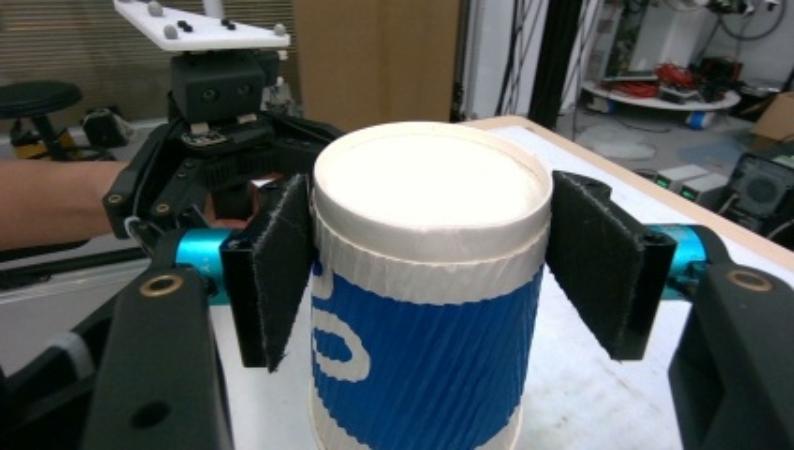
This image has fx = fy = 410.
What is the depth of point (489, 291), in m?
0.083
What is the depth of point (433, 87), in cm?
203.7
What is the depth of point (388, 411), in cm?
9.3
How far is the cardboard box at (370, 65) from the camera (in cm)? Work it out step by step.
True span ≈ 74.1 cm
Opposite edges: (300, 65), (454, 65)
Span in pixels = 454 - 300 = 154 px
Depth = focal length × true span / span in pixels = 410 × 74.1 / 154 = 197.3 cm
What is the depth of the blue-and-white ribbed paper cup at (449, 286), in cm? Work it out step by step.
True span ≈ 5.3 cm
Opposite edges: (313, 284), (538, 288)
Span in pixels = √((538 - 313)² + (288 - 284)²) = 225 px
Depth = focal length × true span / span in pixels = 410 × 5.3 / 225 = 9.7 cm
